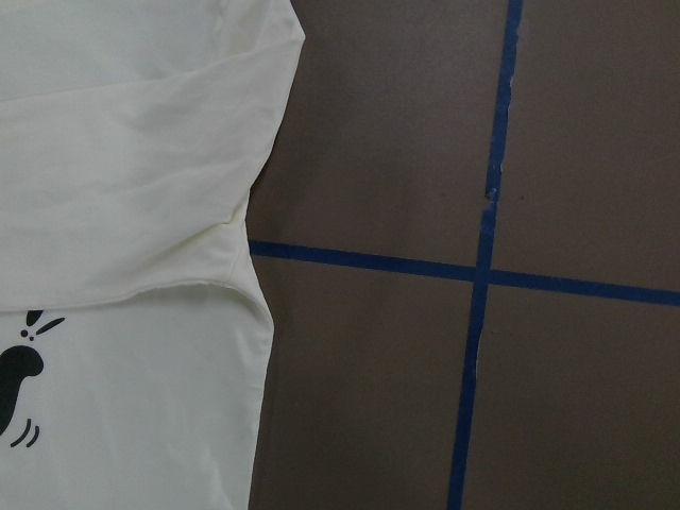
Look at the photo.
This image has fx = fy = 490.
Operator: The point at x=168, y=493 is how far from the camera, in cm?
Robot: The camera is 32.1 cm from the point at x=168, y=493.
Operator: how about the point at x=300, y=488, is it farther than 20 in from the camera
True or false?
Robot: False.
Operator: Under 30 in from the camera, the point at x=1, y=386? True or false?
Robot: True.
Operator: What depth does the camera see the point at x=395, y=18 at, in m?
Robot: 0.343 m, roughly.
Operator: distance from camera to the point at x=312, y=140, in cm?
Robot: 33.8 cm, roughly.
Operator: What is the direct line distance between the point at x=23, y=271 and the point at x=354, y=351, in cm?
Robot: ~22.6 cm
